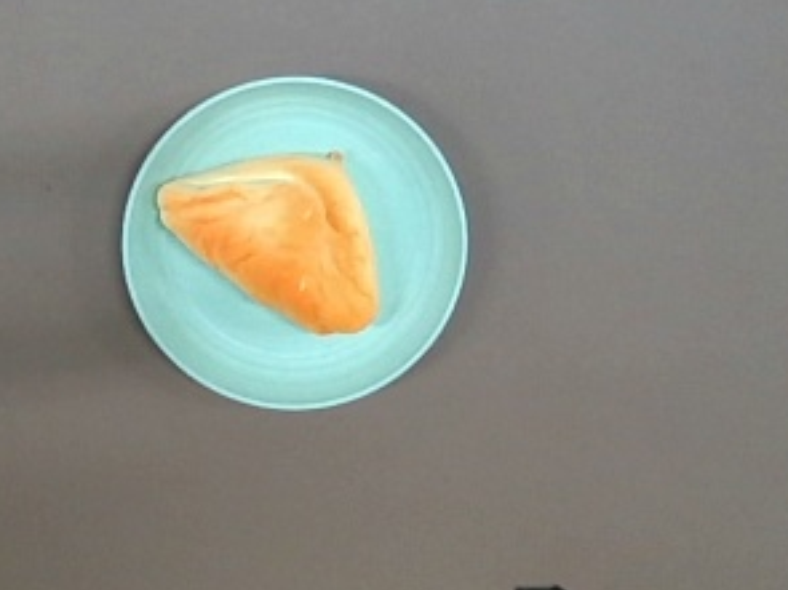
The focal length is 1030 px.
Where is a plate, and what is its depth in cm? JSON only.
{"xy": [233, 345], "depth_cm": 62.1}
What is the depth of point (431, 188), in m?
0.596
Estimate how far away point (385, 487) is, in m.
0.654
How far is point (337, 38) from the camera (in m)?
0.588
